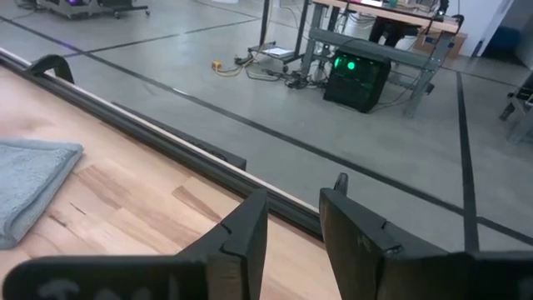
<question>Which way must you shift to be aligned with the grey cloth near [37, 162]: left or right? Return JSON.</question>
<answer>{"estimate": "left"}</answer>
<question>find the forward offset of the grey cloth near [37, 162] from the fingertips along the approach axis
(in inches) Return JSON.</question>
<answer>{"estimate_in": 7.9}</answer>
